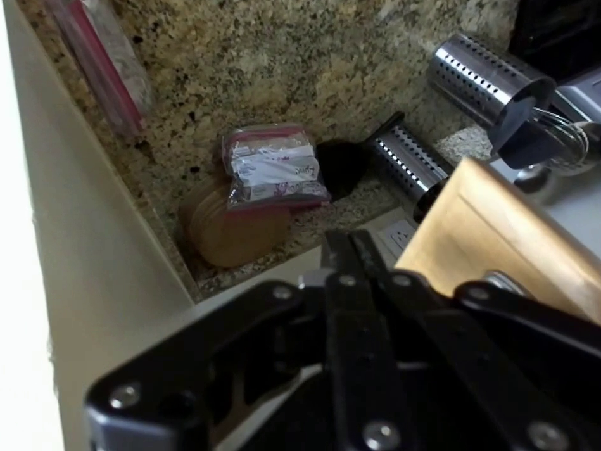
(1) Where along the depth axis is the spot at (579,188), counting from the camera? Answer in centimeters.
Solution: It's 93.3 cm away.
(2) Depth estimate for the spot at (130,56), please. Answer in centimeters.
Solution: Roughly 56.4 cm.
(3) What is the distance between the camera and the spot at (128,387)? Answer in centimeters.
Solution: The spot at (128,387) sits about 8.5 cm away.
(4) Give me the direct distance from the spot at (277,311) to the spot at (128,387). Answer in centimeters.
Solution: The distance is about 3.9 cm.
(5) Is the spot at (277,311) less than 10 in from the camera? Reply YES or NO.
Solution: YES
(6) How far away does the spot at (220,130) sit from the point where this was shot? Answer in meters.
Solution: It's roughly 0.732 m from the lens.
